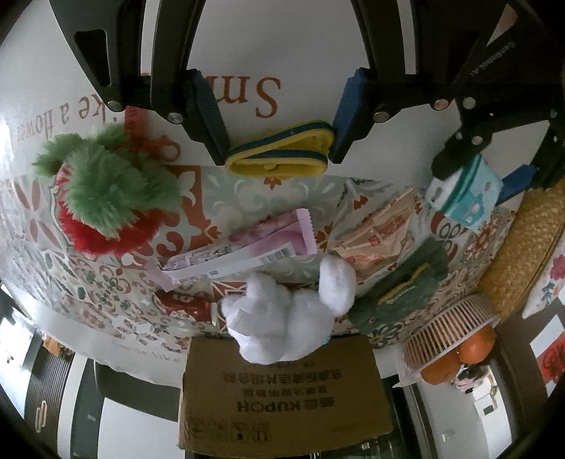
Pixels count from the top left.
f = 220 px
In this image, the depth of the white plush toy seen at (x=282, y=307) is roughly 6.1 inches.
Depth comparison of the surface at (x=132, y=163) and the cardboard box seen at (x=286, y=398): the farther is the cardboard box seen at (x=286, y=398).
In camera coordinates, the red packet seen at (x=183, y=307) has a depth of 6.8 inches.
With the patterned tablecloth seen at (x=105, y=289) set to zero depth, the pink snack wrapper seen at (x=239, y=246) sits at -1.8 inches.
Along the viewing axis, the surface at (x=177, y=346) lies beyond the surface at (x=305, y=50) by 6.0 inches.
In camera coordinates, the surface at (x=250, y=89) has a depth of 4.2 inches.
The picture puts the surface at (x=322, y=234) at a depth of 6.3 inches.
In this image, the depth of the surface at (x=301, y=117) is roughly 4.6 inches.
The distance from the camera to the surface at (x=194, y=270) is 5.7 inches.
